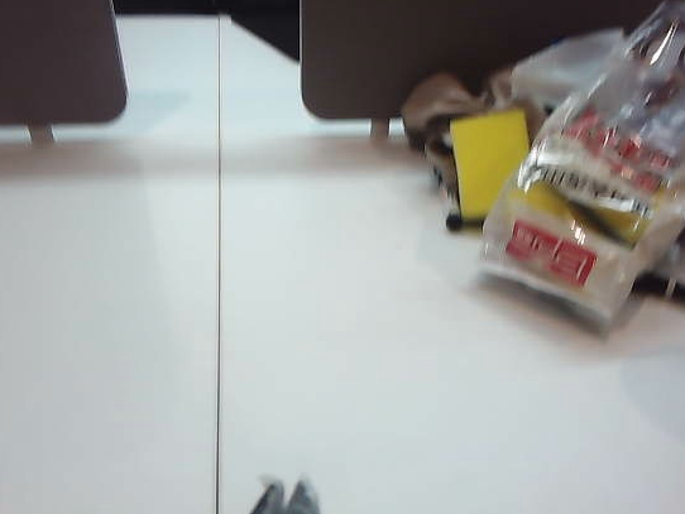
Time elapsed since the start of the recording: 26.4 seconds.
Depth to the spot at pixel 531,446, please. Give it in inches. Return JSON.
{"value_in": 12.8}
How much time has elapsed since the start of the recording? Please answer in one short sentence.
The elapsed time is 26.4 seconds.
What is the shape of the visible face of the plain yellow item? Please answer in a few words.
Roughly rectangular
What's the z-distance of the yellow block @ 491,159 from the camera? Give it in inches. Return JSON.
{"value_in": 21.1}
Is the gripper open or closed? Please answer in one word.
Closed
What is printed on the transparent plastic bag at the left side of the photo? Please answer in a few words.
The bag is at the right side.
